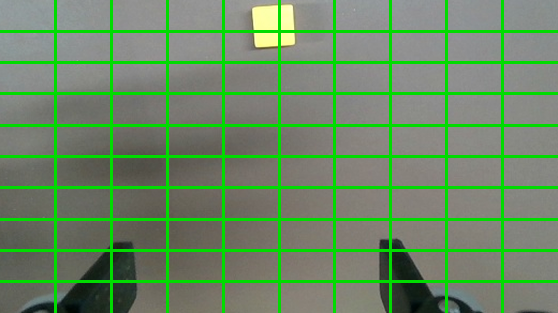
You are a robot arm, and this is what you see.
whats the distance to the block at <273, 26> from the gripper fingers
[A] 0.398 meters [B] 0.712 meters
A

